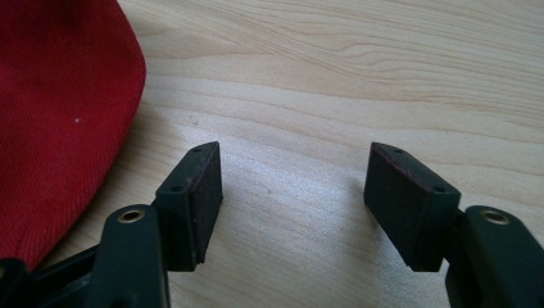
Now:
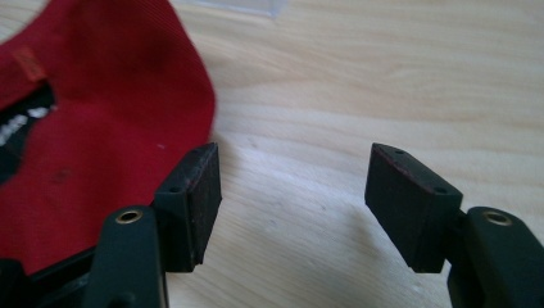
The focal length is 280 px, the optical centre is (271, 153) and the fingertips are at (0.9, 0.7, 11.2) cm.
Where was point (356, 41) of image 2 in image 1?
[311, 16]
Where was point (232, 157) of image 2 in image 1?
[169, 135]
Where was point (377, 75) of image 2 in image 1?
[332, 51]
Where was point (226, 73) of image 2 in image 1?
[167, 43]
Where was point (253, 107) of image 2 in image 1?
[195, 81]
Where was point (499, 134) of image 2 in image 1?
[449, 114]
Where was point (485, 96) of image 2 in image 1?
[437, 77]
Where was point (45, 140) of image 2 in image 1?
out of view
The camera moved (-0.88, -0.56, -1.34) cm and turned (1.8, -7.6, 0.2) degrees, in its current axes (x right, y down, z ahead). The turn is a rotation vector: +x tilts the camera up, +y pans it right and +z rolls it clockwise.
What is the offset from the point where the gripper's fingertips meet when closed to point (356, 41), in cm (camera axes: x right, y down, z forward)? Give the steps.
Same point in image 1: (311, 16)
Lens distortion: small
Without the rotation = (311, 16) rotated by (-1.8, 7.6, -0.2) degrees = (348, 23)
Parallax in y = 23 - 41 = -18 px
Pixels from centre = 23 - 153 = -130 px
Depth = (focal length · move down - pixels from centre · move ahead) / parallax = (280 · (-0.56) - (-130) · (-1.34)) / (-18) = (-156.8 - 174.2) / (-18) = -331 / (-18) = 18.4 cm
Right of the camera = (x - centre x) · depth / focal length = (356 - 271) · 18.4 / 280 = 5.6 cm
Down from the camera = (y - centre y) · depth / focal length = (41 - 153) · 18.4 / 280 = -7.4 cm
Offset = (right, down, depth) - fingertips = (5.6, -7.4, 18.4) - (0.9, 0.7, 11.2) = (4.7, -8.1, 7.2) cm
Is that point where the fingertips would close? no
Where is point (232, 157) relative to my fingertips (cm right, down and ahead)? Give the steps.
Same point in image 1: (169, 135)
Lens distortion: small
Without the rotation = (169, 135) rotated by (-1.8, 7.6, -0.2) degrees = (209, 145)
Parallax in x = 209 - 232 = -23 px
Pixels from centre = 209 - 271 = -62 px
Depth = (focal length · move right - pixels from centre · move ahead) / parallax = (280 · (-0.88) - (-62) · (-1.34)) / (-23) = (-246.4 - 83.08) / (-23) = -329.48 / (-23) = 14.3 cm
Right of the camera = (x - centre x) · depth / focal length = (232 - 271) · 14.3 / 280 = -2.0 cm
Down from the camera = (y - centre y) · depth / focal length = (157 - 153) · 14.3 / 280 = 0.2 cm
Offset = (right, down, depth) - fingertips = (-2.0, 0.2, 14.3) - (0.9, 0.7, 11.2) = (-2.9, -0.5, 3.1) cm
Is that point where the fingertips would close? no
